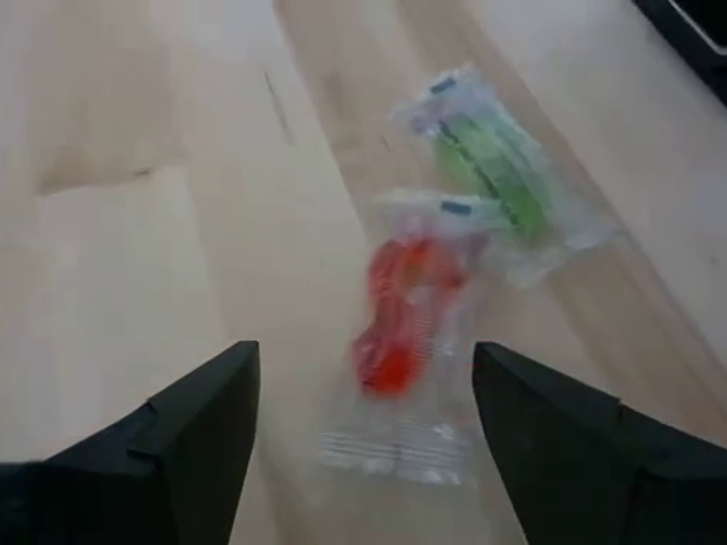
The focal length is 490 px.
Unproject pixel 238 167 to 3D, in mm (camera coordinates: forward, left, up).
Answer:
(149, 39, 32)

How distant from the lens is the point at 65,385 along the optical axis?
11.5 centimetres

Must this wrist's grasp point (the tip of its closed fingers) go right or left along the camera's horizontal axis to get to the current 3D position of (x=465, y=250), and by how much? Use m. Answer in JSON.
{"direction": "right", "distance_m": 0.027}

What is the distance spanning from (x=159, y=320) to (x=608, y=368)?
11.9 centimetres

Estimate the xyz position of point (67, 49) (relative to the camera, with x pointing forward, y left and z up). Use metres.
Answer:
(0.163, 0.103, 0.078)

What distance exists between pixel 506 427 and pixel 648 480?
0.03m

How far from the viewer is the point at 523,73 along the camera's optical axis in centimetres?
18.0

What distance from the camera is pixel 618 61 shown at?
7.39 inches

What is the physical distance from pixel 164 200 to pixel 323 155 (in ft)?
0.17

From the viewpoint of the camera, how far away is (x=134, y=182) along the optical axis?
5.60 inches

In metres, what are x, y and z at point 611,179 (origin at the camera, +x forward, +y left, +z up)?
(0.163, -0.078, 0.030)

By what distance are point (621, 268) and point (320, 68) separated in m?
0.12

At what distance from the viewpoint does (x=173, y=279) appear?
130mm

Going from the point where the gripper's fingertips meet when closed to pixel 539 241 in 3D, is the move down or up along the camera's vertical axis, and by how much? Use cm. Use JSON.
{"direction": "up", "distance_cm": 2.9}

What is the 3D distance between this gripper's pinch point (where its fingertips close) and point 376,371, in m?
0.01

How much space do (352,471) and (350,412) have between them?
0.045ft

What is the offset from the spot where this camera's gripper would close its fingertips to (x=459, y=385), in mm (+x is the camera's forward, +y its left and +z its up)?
(16, -23, -9)

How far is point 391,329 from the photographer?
12.7 centimetres

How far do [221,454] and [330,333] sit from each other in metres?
0.06

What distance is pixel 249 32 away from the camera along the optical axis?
17.5 cm

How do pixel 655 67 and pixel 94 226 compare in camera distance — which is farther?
pixel 655 67

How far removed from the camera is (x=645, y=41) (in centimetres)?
19.4

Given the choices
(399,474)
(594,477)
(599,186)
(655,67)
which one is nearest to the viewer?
(594,477)

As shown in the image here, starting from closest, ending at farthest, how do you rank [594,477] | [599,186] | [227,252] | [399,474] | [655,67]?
[594,477], [399,474], [227,252], [599,186], [655,67]

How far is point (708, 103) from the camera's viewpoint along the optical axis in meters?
0.18

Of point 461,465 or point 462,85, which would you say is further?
point 462,85

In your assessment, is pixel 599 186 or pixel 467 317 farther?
pixel 599 186
